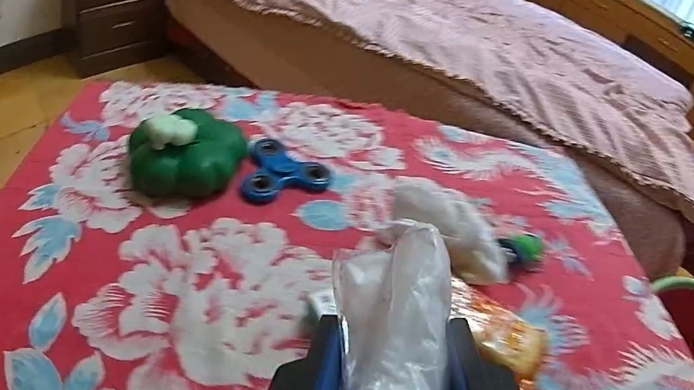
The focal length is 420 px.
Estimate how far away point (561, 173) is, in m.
0.464
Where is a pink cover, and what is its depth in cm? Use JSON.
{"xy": [440, 20], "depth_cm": 101.5}
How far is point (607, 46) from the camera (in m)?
1.792
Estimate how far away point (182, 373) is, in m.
0.182
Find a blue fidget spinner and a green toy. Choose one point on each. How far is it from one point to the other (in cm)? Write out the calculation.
Blue fidget spinner: pixel (285, 176), depth ~ 30.6 cm
Green toy: pixel (178, 161), depth ~ 25.7 cm
Offset in the image plane ~ 6.5 cm
Depth offset = 30.6 - 25.7 = 4.9 cm
Total distance = sqrt(offset in the image plane**2 + depth offset**2) = sqrt(6.5**2 + 4.9**2) = 8.1 cm
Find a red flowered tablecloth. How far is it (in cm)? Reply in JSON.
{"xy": [144, 316], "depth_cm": 19.6}
